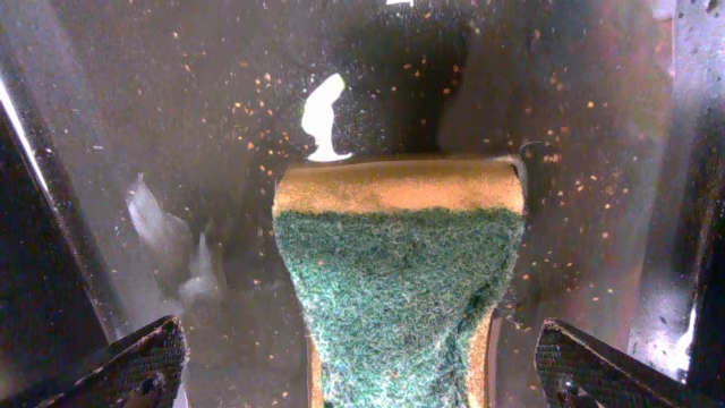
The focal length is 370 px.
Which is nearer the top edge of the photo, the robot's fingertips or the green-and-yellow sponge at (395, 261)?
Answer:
The green-and-yellow sponge at (395, 261).
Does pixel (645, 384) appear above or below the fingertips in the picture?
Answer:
Below.
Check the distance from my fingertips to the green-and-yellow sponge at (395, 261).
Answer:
2.8 centimeters.
